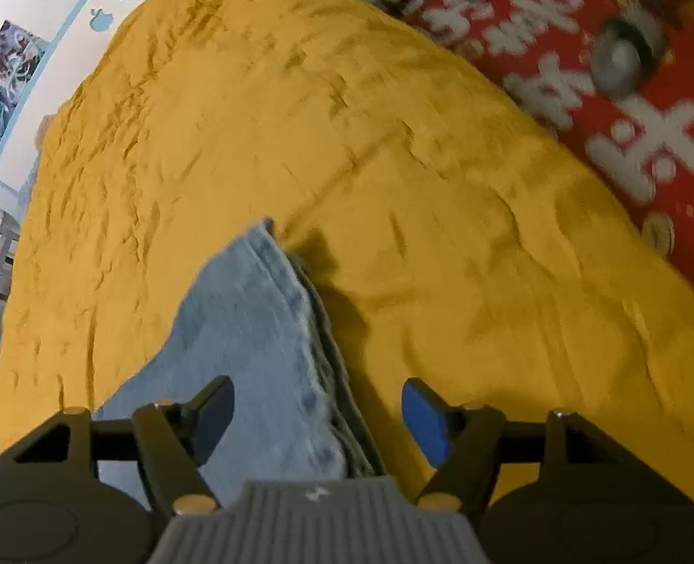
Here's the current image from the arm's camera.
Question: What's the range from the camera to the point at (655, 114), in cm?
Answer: 62.0 centimeters

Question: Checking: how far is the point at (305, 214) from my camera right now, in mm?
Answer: 301 millimeters

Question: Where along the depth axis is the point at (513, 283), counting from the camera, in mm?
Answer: 204 millimeters

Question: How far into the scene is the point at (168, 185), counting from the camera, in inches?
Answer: 19.9 inches

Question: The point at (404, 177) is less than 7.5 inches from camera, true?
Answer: No

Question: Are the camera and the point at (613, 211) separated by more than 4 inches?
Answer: Yes

